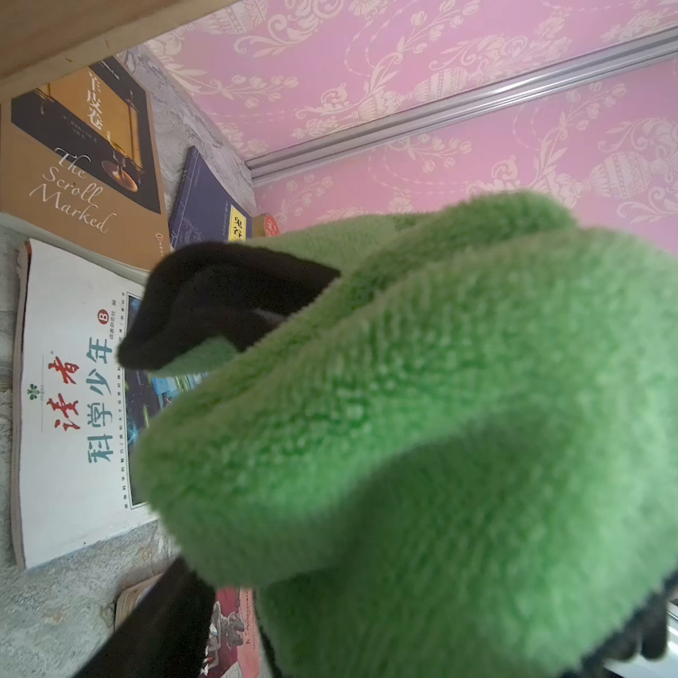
The TCP must translate sideways to align with the green cloth at (457, 556), by 15 mm right.
The TCP must translate sideways to align with the book at (85, 408), by 180 mm left.
Moving straight along its axis, the tool tip reaches the level of the book at (85, 408) after 159 mm.
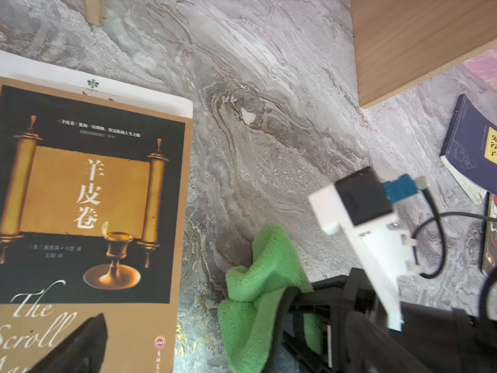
The TCP must translate sideways to align with the green cloth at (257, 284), by 25 mm right.
Moving straight along its axis, the tool tip reaches the level of the green cloth after 84 mm.
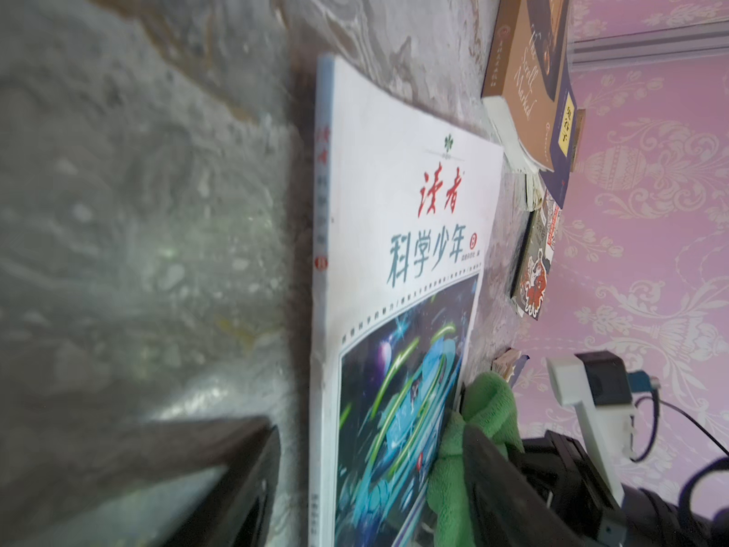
The TCP must translate sideways to align with the book at (408, 175), by 16 mm right.
Moving straight along its axis, the tool tip reaches the level of the green cloth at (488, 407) after 119 mm.
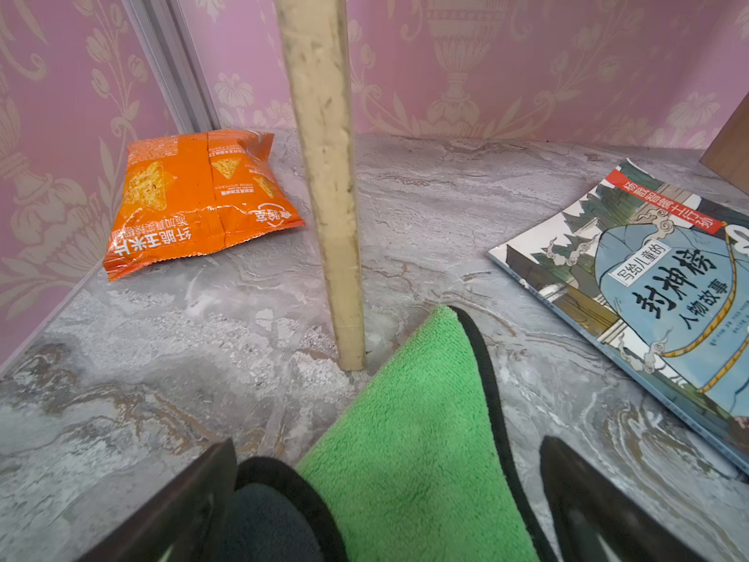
The TCP must translate sideways to align with the book, by 206 mm right.
Moving straight along its axis, the tool tip reaches the level of the green cloth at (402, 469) after 24 mm.
